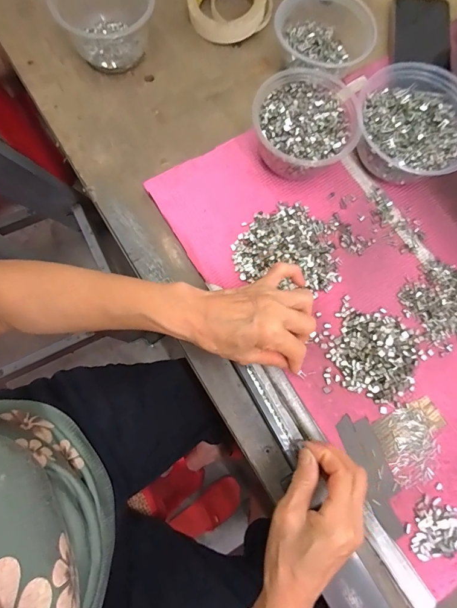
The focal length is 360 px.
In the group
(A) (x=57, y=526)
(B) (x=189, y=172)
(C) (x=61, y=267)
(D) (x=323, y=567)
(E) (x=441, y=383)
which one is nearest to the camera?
(D) (x=323, y=567)

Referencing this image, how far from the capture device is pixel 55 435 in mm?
432

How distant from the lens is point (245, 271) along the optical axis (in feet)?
1.30

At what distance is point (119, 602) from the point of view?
1.445ft

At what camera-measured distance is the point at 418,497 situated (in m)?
0.35

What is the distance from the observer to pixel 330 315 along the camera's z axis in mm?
393

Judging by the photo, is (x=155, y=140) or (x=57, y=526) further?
(x=155, y=140)

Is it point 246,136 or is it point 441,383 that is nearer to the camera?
point 441,383

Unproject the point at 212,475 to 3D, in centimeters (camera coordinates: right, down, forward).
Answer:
(-4.7, 48.6, 98.5)

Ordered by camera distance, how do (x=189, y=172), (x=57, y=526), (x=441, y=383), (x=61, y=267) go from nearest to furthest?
(x=57, y=526) < (x=61, y=267) < (x=441, y=383) < (x=189, y=172)

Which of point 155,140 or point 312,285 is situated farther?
point 155,140

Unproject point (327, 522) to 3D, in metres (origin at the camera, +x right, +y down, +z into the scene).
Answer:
(0.075, 0.167, 0.265)

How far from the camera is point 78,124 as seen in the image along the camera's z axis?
1.442 ft

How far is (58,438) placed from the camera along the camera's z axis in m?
0.43

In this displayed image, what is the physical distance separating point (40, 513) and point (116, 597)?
0.27m

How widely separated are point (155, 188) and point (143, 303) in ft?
0.54

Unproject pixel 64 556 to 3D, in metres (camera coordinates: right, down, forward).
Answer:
(-0.139, 0.214, 0.290)

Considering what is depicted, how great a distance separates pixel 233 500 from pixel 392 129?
90.5 cm

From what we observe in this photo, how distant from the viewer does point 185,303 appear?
0.32 m

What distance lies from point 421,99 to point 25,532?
583 millimetres

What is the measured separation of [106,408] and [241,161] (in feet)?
1.26

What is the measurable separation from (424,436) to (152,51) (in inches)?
22.02

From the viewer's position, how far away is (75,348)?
90.8cm
